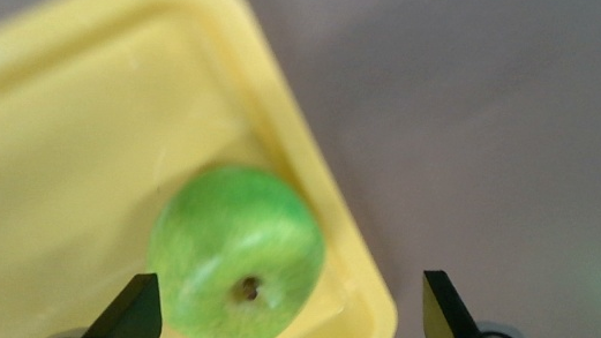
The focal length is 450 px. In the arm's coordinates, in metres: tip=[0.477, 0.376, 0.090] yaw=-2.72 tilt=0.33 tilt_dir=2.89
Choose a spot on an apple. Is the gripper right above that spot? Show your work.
Apple: at (235, 258)
Spot straight below the gripper: (279, 244)
Offset right in the image ≈ -0.018 m
Offset up in the image ≈ -0.002 m
Image right, in the arm's axes = (cos(yaw), sin(yaw)) = (cos(-2.72), sin(-2.72)) = (-0.912, -0.409)
Image up, in the arm's axes = (-sin(yaw), cos(yaw)) = (0.409, -0.912)
Move = offset right × image right + offset up × image up = -0.018 × (-0.912, -0.409) + (-0.002) × (0.409, -0.912) = (0.016, 0.009) m
New position = tip + move = (0.477, 0.376) + (0.016, 0.009) = (0.493, 0.385) m
Length of the move = √(0.016² + 0.009²) = 0.018 m
Lined up (within 0.02 m)? 0.018 < 0.02, so yes
